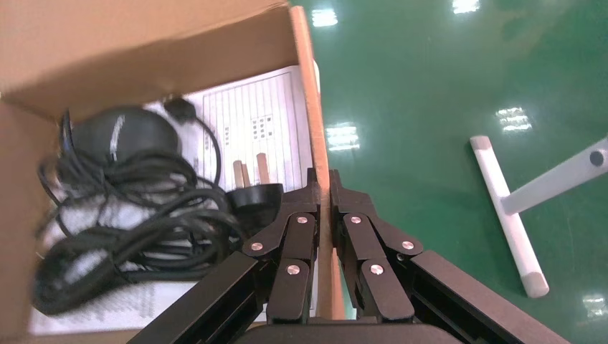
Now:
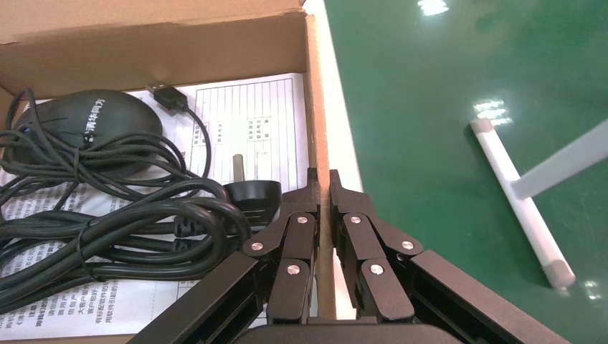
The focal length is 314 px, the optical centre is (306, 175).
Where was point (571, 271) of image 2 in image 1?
[546, 283]
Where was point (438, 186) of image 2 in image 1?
[433, 197]
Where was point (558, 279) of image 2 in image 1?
[534, 289]
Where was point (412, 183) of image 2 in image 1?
[410, 192]
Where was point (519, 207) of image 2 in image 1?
[506, 222]
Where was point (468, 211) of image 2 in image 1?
[458, 222]
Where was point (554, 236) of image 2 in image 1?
[536, 250]
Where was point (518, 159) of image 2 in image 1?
[510, 177]
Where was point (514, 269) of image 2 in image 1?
[495, 277]
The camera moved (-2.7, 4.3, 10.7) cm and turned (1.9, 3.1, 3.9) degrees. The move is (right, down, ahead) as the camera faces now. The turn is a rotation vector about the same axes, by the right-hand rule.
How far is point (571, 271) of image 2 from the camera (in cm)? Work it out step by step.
Match in image 1: (546, 283)
Lens distortion: small
Without the rotation = (546, 283) rotated by (-1.9, -3.1, -3.9) degrees = (529, 275)
Disparity in x = 529 - 571 = -42 px
Pixels from centre = 529 - 306 = 223 px
Depth = (focal length * move right - pixels from centre * move ahead) / disparity = (314 * (-2.7) - 223 * 10.7) / (-42) = (-847.8 - 2386.1) / (-42) = -3233.9 / (-42) = 77.0 cm
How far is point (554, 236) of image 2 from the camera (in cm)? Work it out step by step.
Match in image 1: (536, 250)
Lens distortion: small
Without the rotation = (536, 250) rotated by (-1.9, -3.1, -3.9) degrees = (517, 243)
Disparity in x = 517 - 554 = -37 px
Pixels from centre = 517 - 306 = 211 px
Depth = (focal length * move right - pixels from centre * move ahead) / disparity = (314 * (-2.7) - 211 * 10.7) / (-37) = (-847.8 - 2257.7) / (-37) = -3105.5 / (-37) = 83.9 cm
